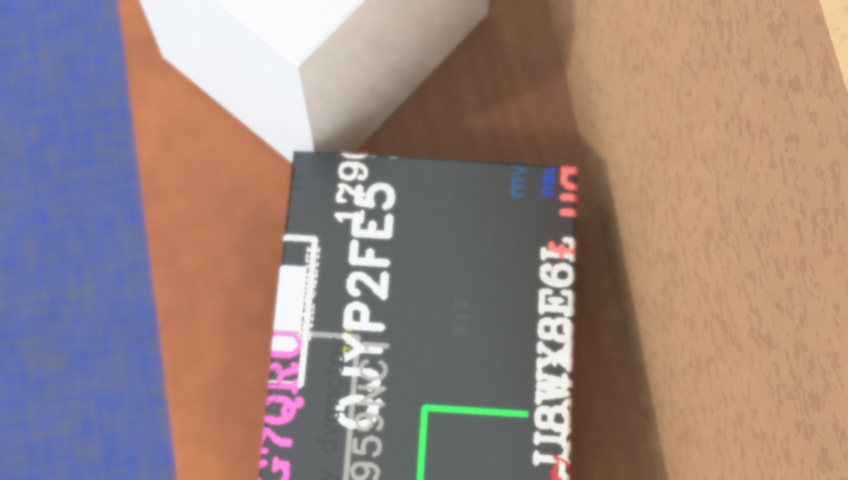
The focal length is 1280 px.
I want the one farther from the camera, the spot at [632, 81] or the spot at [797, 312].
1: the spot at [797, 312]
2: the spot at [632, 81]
2: the spot at [632, 81]
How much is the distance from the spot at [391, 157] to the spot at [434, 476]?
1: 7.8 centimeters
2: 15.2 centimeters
1: 7.8 centimeters
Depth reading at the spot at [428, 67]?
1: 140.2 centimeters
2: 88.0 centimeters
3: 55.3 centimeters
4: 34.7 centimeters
4: 34.7 centimeters
